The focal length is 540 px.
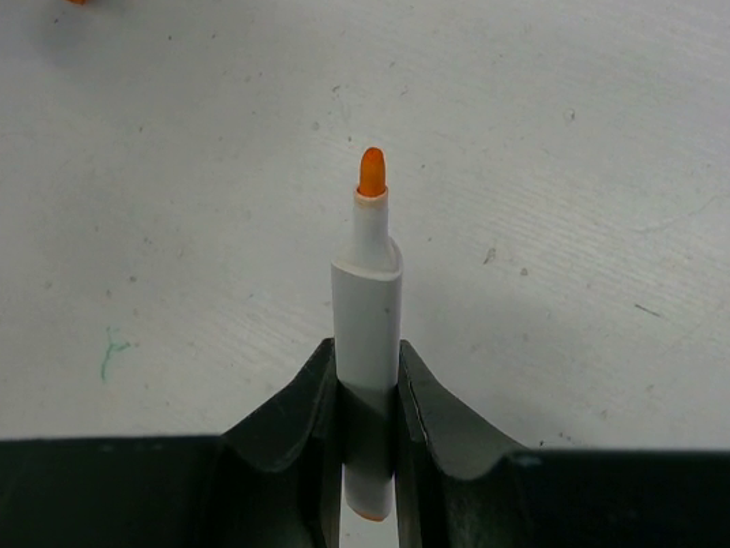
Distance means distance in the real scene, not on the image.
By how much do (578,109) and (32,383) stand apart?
0.292 meters

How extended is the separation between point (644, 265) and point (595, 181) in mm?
38

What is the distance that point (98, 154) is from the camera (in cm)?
27.0

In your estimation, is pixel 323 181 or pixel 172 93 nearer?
pixel 323 181

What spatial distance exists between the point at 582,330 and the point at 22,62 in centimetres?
31.0

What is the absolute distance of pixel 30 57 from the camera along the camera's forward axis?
282 millimetres

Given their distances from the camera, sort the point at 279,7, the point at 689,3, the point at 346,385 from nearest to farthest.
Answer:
the point at 346,385 < the point at 689,3 < the point at 279,7

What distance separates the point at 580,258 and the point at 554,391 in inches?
2.13

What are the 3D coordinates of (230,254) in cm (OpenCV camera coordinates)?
(-6.2, -0.9, 25.0)

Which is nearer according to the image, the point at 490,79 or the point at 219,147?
the point at 490,79

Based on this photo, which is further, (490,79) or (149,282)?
(149,282)

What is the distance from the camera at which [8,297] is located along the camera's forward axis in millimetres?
281

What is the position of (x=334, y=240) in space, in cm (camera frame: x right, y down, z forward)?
(-1.3, -1.5, 23.7)

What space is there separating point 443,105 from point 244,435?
18.1 cm

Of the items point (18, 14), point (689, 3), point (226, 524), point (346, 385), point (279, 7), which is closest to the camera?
point (226, 524)

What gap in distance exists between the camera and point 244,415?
246mm

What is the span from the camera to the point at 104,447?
35 millimetres

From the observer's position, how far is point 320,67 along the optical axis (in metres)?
0.241

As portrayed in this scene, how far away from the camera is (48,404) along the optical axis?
273 mm

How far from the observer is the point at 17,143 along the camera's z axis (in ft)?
0.928

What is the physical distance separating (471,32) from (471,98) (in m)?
0.029

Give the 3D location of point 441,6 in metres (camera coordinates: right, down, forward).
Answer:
(0.033, -0.116, 0.228)

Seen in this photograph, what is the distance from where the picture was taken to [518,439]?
21.5cm
